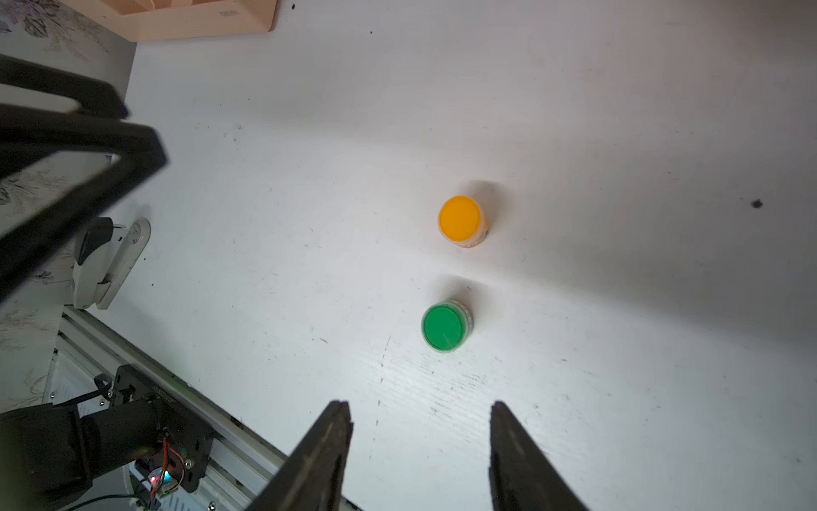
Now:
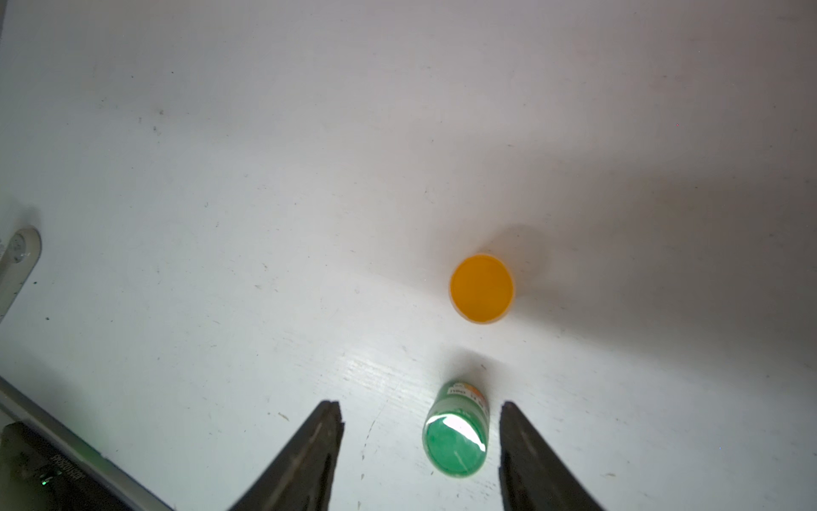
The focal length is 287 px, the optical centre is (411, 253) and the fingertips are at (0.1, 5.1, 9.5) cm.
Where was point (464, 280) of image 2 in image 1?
[449, 212]
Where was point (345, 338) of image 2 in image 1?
[369, 276]
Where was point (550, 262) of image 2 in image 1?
[513, 209]
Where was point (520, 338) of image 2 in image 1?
[494, 264]
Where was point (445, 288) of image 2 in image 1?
[436, 221]
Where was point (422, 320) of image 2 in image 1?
[424, 258]
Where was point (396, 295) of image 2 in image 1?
[405, 241]
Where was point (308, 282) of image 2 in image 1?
[342, 239]
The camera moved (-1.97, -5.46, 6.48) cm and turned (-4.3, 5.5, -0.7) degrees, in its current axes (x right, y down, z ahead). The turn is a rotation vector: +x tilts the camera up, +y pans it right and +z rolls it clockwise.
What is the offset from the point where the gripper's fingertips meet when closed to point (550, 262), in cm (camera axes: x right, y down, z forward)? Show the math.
Match in image 1: (513, 209)
Lens distortion: small
With the camera's turn undone = (513, 209) rotated by (4.3, -5.5, 0.7) degrees = (485, 189)
Parallax in y = 189 − 262 = -73 px
Pixels from centre = 189 − 253 = -64 px
Depth = (focal length × move down − pixels from centre × move ahead) / parallax = (287 × (-5.46) − (-64) × 6.48) / (-73) = (-1567.02 − (-414.72)) / (-73) = -1152.3 / (-73) = 15.8 cm
Right of the camera = (x − centre x) × depth / focal length = (550 − 411) × 15.8 / 287 = 7.7 cm
Down from the camera = (y − centre y) × depth / focal length = (262 − 253) × 15.8 / 287 = 0.5 cm
Offset = (right, down, depth) − fingertips = (7.7, 0.5, 15.8) − (0.1, 5.1, 9.5) = (7.6, -4.6, 6.3) cm
Between the fingers? no
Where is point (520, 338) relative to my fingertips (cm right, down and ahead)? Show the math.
Match in image 1: (494, 264)
Lens distortion: small
With the camera's turn undone = (494, 264) rotated by (4.3, -5.5, 0.7) degrees = (465, 243)
Parallax in y = 243 − 338 = -95 px
Pixels from centre = 243 − 253 = -10 px
Depth = (focal length × move down − pixels from centre × move ahead) / parallax = (287 × (-5.46) − (-10) × 6.48) / (-95) = (-1567.02 − (-64.8)) / (-95) = -1502.22 / (-95) = 15.8 cm
Right of the camera ≈ 6.0 cm
Down from the camera ≈ 4.4 cm
Offset = (right, down, depth) − fingertips = (6.0, 4.4, 15.8) − (0.1, 5.1, 9.5) = (5.9, -0.7, 6.3) cm
Between the fingers? no
